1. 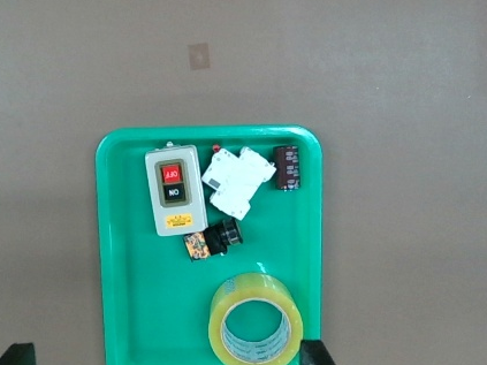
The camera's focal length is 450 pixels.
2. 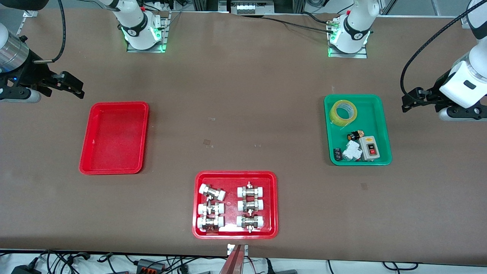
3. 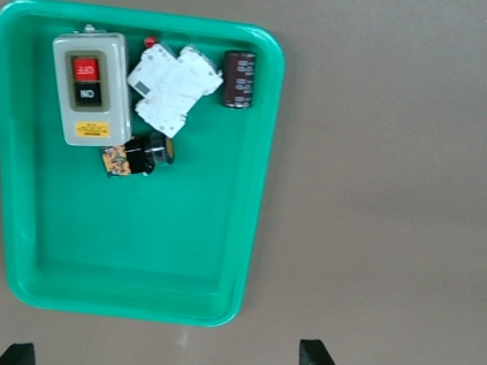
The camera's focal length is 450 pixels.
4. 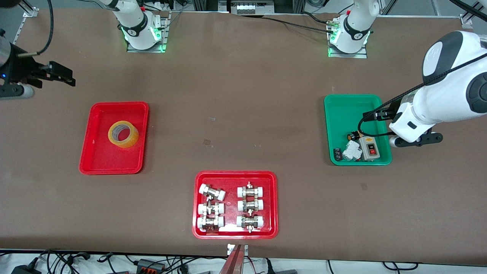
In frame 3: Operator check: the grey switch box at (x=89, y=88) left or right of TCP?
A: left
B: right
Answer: A: left
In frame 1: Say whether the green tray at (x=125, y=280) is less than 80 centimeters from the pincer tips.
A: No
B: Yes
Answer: B: Yes
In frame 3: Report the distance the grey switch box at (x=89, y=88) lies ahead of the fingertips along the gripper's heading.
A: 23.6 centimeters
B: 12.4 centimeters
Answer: A: 23.6 centimeters
